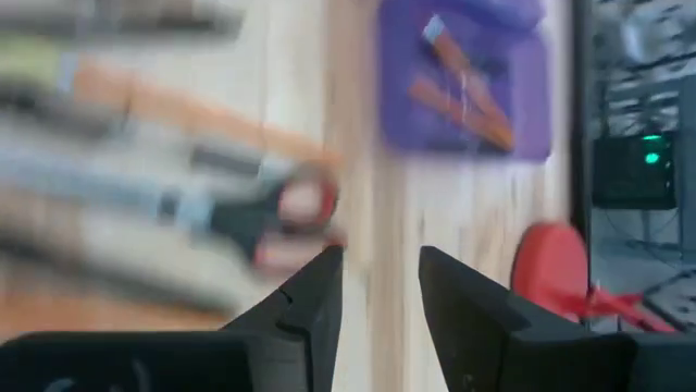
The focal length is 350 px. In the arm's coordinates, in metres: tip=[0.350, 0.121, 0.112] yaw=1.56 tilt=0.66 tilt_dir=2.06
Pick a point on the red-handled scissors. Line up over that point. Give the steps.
Red-handled scissors: at (272, 212)
Where the gripper would land: (249, 219)
Offset right in the image ≈ 0.015 m
Offset up in the image ≈ 0.003 m
Image right, in the arm's axes = (cos(yaw), sin(yaw)) = (cos(1.56), sin(1.56)) = (0.011, 1.000)
Image up, in the arm's axes = (-sin(yaw), cos(yaw)) = (-1.000, 0.011)
Move = offset right · image right + offset up · image up = 0.015 · (0.011, 1.000) + 0.003 · (-1.000, 0.011) = (-0.003, 0.015) m
Target = tip + move = (0.350, 0.121) + (-0.003, 0.015) = (0.347, 0.136) m
Distance to move = √((-0.003)² + 0.015²) = 0.015 m
Lined up already (within 0.02 m)? 0.015 < 0.02, so yes
